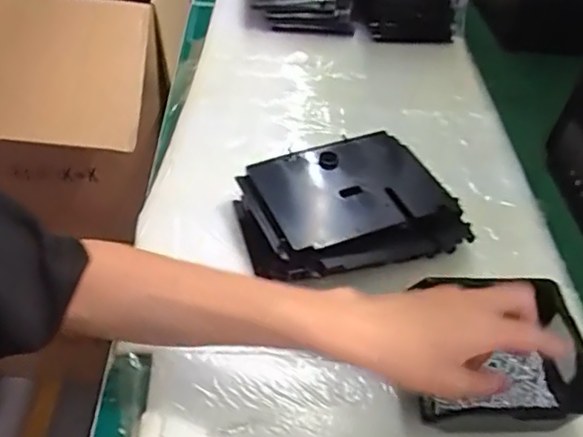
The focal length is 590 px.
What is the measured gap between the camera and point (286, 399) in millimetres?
470

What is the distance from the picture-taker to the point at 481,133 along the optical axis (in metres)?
0.733

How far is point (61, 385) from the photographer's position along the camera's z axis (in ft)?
3.882

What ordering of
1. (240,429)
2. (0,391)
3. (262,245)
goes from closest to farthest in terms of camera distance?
(240,429) → (262,245) → (0,391)

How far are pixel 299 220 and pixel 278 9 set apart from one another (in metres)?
0.487

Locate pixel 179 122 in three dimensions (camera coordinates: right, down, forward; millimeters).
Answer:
(-139, -120, 732)

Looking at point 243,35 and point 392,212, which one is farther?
point 243,35

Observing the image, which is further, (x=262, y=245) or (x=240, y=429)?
(x=262, y=245)

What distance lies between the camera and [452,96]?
79.0cm

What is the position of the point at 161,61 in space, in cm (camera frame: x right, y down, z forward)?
(-17.2, -20.7, 77.3)

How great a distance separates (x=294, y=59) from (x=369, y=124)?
0.179 m

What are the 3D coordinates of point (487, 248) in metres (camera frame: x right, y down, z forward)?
(0.202, 0.031, 0.602)

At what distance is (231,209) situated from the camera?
62.0 centimetres

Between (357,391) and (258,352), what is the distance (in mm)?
89

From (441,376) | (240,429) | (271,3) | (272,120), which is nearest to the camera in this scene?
(441,376)

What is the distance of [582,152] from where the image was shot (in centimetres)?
64.6

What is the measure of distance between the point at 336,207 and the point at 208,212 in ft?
0.475

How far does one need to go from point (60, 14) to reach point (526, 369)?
2.091 feet

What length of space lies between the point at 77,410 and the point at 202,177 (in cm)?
73.1

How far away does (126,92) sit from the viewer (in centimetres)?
67.1

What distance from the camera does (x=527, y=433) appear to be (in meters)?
0.461

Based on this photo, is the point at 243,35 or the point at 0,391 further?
the point at 0,391

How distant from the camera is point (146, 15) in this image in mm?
705
